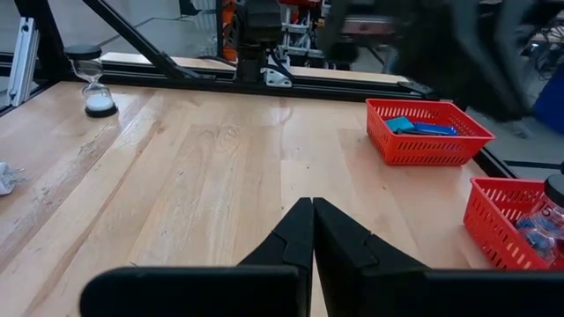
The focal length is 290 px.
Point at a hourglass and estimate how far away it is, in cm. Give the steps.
Position in the image: (83, 54)
Edge pixels: (81, 45), (104, 116)
Span in the image = sqrt((104 - 81)**2 + (116 - 45)**2) = 75 px
Real span ~ 10.5 cm
Distance from the camera = focal length * real span / span in the image = 290 * 10.5 / 75 = 40.6 cm
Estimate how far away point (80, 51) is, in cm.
40.0
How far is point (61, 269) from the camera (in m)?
0.243
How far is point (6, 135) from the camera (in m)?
0.393
